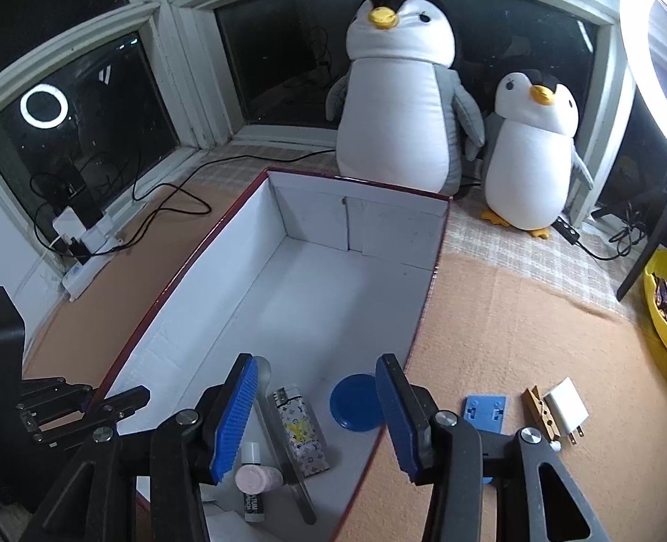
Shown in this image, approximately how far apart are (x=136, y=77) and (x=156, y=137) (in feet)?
0.490

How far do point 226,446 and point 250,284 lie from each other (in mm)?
263

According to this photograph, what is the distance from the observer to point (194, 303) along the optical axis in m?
0.241

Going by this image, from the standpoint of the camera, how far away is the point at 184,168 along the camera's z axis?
539 mm

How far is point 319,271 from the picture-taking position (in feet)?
1.080

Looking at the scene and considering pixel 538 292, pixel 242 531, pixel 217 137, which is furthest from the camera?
pixel 217 137

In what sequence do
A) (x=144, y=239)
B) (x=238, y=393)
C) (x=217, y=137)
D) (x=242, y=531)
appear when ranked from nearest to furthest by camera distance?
(x=238, y=393), (x=242, y=531), (x=144, y=239), (x=217, y=137)

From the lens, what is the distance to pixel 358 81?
305 mm

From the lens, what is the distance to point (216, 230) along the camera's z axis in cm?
24.4

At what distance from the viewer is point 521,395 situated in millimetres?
219

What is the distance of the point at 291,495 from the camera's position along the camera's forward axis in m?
0.187

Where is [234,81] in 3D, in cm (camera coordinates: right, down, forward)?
(-19.8, -40.0, 50.4)

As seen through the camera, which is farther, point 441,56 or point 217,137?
point 217,137

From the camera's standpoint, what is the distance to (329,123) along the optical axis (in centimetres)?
51.2

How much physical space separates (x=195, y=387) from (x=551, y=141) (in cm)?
46.4

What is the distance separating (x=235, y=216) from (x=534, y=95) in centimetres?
34.2

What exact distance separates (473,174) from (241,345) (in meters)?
0.399

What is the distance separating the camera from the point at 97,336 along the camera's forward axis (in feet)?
0.976

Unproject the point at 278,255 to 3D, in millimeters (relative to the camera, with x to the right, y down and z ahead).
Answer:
(-65, -19, 349)

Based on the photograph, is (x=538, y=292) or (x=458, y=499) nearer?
(x=458, y=499)

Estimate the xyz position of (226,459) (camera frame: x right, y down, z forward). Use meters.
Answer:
(-0.029, 0.053, 0.068)

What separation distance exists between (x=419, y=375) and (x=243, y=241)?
8.30 inches

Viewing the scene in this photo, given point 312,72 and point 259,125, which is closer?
point 312,72
